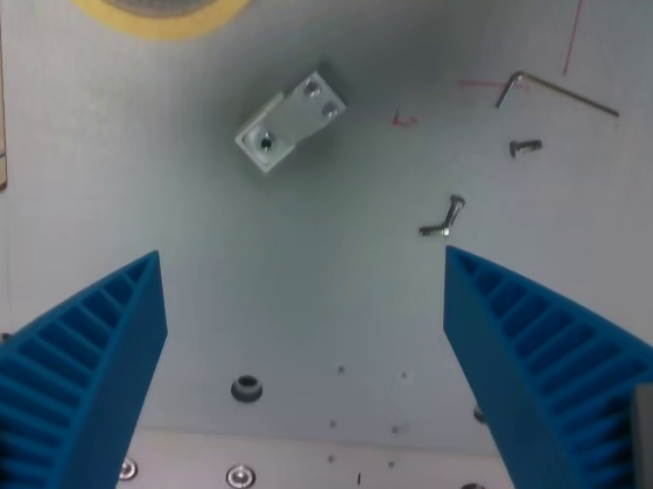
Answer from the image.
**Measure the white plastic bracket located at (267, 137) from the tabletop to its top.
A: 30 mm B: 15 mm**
A

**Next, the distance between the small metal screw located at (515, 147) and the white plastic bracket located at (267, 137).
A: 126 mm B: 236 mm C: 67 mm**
A

